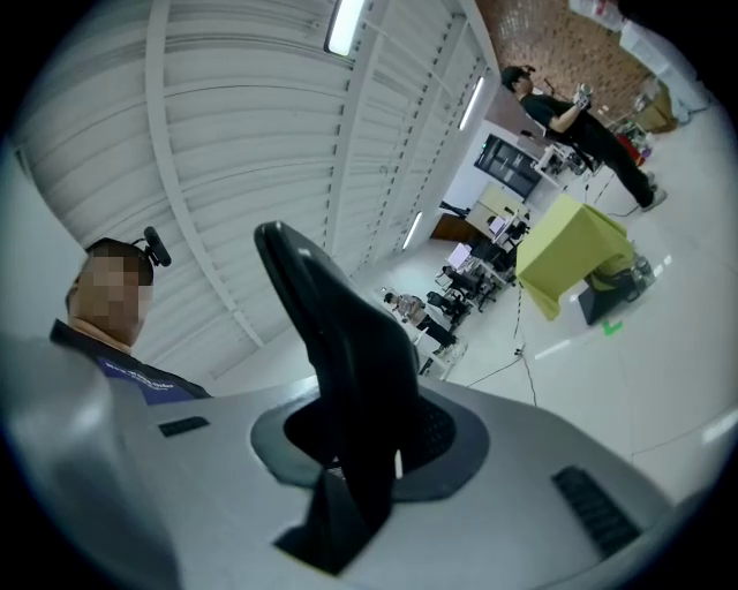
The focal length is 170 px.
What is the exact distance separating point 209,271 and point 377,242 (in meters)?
3.400

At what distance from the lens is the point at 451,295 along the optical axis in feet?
13.897

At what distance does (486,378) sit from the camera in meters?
1.633

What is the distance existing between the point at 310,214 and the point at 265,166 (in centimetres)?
92.0

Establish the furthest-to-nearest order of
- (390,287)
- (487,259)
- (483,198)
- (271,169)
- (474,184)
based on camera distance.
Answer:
(474,184)
(483,198)
(390,287)
(487,259)
(271,169)

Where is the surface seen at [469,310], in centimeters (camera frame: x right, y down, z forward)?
(249.0, 51.5, 404.7)

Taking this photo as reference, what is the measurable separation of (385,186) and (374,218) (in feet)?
2.335

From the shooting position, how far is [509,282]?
9.373ft

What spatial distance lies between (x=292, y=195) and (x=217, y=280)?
1.291 meters

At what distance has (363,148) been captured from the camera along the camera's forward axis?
6.461 ft

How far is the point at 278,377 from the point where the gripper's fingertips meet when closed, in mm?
3690

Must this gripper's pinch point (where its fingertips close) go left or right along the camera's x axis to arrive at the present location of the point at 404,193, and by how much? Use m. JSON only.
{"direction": "right", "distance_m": 0.759}

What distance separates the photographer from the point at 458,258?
414.9 cm

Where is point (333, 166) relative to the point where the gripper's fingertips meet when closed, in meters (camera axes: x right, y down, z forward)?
(-0.450, -1.575, 1.755)

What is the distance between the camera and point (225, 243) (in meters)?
1.509

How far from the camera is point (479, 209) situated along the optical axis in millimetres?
5621

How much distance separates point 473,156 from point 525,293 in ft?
28.462

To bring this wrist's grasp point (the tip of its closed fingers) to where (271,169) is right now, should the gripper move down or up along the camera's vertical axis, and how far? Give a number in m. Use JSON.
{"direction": "up", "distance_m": 1.229}

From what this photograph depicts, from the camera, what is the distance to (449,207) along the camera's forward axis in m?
6.720

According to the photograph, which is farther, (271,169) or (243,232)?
(243,232)

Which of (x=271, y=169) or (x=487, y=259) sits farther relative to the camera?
(x=487, y=259)

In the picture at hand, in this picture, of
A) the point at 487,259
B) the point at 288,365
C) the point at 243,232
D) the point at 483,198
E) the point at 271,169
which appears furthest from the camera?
the point at 483,198

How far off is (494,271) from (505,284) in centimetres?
35.3

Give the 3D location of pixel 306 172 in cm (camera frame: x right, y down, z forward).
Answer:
(-72.9, -132.8, 168.1)

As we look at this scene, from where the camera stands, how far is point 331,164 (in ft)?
6.006

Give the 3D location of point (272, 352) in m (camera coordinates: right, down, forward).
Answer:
(-2.000, 1.262, 3.174)

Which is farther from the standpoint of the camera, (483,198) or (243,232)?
(483,198)
